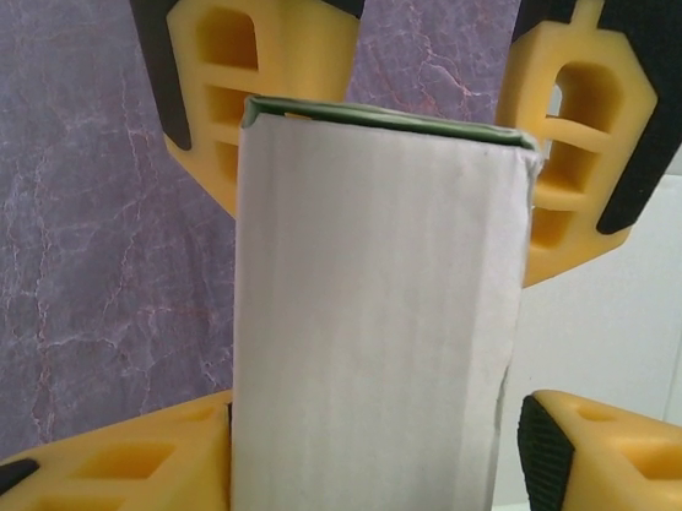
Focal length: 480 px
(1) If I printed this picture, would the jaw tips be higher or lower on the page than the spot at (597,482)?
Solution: higher
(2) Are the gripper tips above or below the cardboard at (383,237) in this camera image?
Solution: below
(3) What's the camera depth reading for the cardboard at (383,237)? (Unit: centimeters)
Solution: 6.3
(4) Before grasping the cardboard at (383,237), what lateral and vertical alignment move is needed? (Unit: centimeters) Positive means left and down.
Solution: [+0.1, -4.4]
